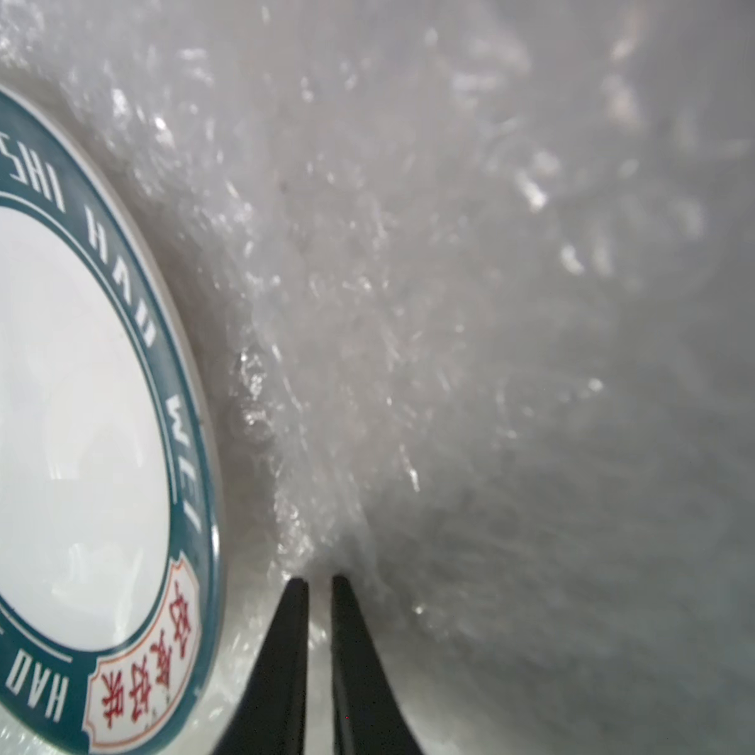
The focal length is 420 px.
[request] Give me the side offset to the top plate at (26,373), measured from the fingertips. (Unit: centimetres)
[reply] For the top plate: 9.3 cm to the left.
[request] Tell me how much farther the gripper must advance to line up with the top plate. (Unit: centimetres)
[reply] Approx. 5.5 cm.
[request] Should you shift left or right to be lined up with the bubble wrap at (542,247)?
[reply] The answer is right.
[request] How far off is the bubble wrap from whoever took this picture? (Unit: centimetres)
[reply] 6.5 cm, roughly.
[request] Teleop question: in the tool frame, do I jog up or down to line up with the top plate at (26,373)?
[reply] Go up.
